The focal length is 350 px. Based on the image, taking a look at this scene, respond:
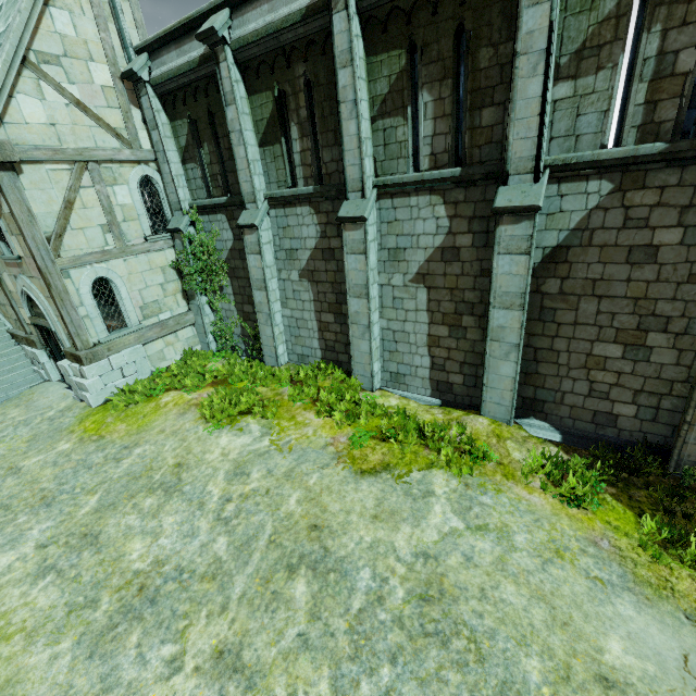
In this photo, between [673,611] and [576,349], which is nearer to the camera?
[673,611]

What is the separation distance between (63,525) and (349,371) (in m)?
7.47

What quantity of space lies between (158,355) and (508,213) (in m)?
12.1

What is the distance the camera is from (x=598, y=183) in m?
6.40

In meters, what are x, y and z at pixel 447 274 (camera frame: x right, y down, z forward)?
(2.41, -1.77, 8.41)

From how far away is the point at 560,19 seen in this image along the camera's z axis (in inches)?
231

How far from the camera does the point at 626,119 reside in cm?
593

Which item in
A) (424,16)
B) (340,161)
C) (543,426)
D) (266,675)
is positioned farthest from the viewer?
(340,161)

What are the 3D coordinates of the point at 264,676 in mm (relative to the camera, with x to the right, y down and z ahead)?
(-1030, 4073, 4309)

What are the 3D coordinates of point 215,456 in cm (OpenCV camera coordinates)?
(-318, 261, 838)

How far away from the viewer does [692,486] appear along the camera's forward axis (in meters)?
6.59

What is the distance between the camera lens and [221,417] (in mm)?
9406

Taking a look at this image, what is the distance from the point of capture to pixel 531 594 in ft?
16.1

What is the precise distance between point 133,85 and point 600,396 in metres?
15.9

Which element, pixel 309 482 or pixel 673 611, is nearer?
pixel 673 611

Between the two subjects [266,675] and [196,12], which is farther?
[196,12]

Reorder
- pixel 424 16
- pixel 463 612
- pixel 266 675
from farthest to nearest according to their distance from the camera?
pixel 424 16 > pixel 463 612 > pixel 266 675

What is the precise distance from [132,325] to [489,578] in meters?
12.5

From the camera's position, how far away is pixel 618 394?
732 cm

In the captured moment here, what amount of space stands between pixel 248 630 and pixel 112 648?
210 centimetres

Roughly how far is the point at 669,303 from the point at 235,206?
11.4 m

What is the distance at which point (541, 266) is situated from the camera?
7316 mm

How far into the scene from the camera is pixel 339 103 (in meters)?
7.91
